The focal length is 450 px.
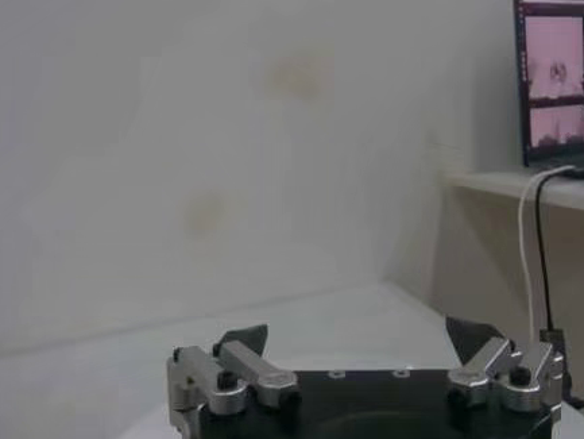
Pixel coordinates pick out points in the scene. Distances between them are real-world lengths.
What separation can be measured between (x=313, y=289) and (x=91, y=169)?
0.35 meters

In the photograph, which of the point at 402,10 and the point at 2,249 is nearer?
the point at 2,249

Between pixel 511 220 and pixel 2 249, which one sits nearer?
pixel 2 249

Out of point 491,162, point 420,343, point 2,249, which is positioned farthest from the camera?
point 491,162

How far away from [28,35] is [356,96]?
1.359 ft

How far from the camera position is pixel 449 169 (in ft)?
2.32

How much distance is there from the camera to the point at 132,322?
635 mm

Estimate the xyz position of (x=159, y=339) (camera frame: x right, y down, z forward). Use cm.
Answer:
(-16.9, 15.5, 59.0)

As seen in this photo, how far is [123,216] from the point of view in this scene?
0.61 meters

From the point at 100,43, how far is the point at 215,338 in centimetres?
38.9

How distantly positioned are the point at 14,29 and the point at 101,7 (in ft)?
0.32

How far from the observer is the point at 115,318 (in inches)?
24.76

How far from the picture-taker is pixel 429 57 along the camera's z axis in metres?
0.67

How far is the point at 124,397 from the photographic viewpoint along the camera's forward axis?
0.47m

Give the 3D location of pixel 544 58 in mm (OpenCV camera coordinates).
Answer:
(369, -235, 615)

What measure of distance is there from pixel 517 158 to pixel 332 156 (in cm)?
33.6

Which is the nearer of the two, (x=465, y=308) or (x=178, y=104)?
(x=178, y=104)

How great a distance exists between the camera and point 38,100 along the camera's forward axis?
1.852 feet

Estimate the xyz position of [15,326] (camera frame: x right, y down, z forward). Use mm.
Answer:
(-352, 137, 603)

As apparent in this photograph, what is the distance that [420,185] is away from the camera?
2.298ft

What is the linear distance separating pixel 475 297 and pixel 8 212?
71.2cm

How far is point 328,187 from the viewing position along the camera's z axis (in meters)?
0.67

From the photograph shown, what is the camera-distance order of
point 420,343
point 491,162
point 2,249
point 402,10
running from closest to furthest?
point 420,343, point 2,249, point 402,10, point 491,162
